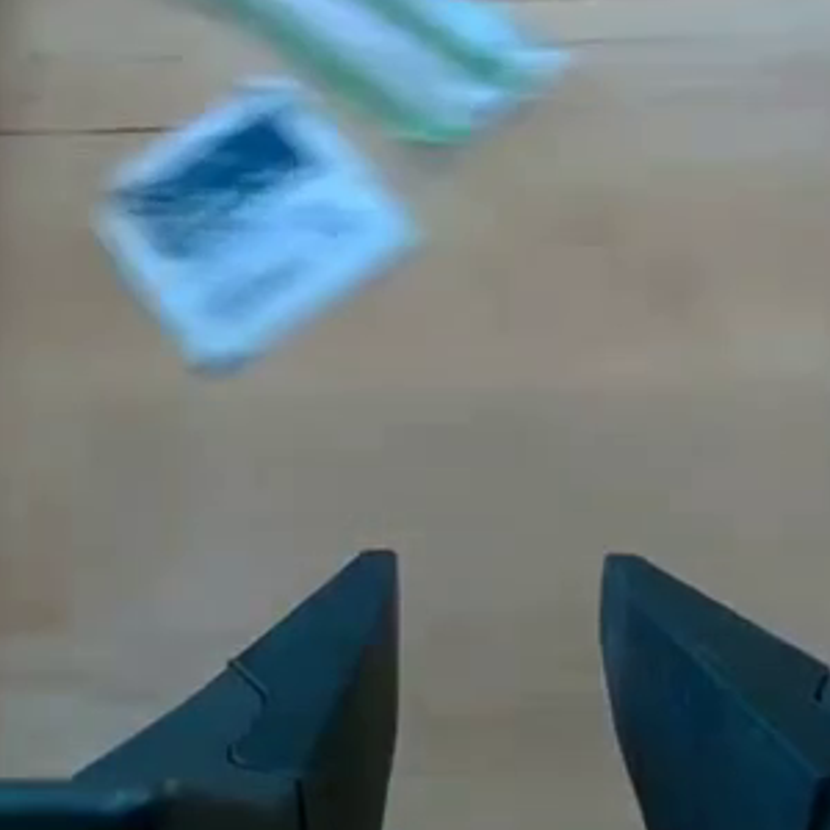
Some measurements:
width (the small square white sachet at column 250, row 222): 5 centimetres
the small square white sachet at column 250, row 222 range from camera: 19 centimetres
